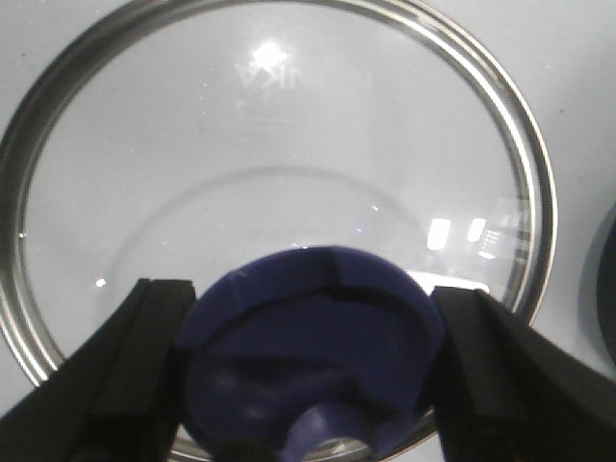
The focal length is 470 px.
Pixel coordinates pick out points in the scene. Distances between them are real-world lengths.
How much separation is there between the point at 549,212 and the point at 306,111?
113mm

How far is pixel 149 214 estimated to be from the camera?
22.2 cm

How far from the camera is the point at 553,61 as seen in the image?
22.5cm

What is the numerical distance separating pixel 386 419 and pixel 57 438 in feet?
0.194

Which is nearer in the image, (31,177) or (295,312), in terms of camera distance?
(295,312)

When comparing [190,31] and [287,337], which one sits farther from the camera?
[190,31]

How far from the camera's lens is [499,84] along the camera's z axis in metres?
0.185

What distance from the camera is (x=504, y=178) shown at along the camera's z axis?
0.760 ft

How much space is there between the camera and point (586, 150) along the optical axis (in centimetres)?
23.3

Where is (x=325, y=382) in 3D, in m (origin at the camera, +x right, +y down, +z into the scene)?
(0.003, 0.033, 0.091)

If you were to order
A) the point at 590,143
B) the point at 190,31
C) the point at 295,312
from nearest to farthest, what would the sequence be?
the point at 295,312 → the point at 190,31 → the point at 590,143

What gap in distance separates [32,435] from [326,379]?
49mm

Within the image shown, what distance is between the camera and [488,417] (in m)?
0.076

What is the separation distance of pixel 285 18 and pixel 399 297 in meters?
0.164

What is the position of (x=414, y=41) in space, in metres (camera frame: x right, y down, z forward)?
(0.049, -0.077, 0.219)

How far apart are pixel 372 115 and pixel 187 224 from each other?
102mm

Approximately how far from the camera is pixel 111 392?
0.076 meters

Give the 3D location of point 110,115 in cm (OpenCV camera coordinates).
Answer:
(-9.0, -4.2, 21.4)

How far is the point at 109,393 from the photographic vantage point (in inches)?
2.99

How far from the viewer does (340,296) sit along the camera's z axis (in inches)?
3.44

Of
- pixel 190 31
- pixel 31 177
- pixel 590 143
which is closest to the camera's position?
pixel 31 177

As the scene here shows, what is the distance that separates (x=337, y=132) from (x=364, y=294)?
0.145 meters

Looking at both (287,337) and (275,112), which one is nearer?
(287,337)
